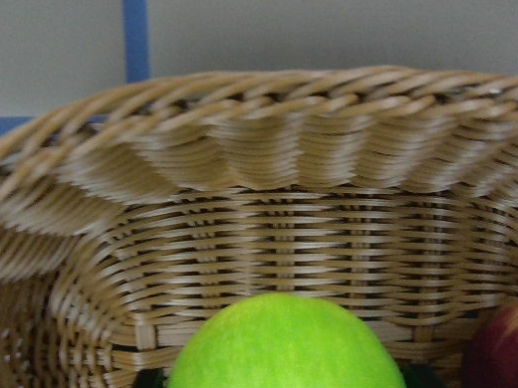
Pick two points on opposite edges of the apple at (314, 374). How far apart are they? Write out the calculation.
Physical size ≈ 6.6 cm
Edges: (170, 374), (399, 374)
Size in pixels = 399 - 170 = 229 px
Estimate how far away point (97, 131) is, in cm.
13.9
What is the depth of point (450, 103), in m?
0.14
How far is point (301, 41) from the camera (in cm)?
19.7
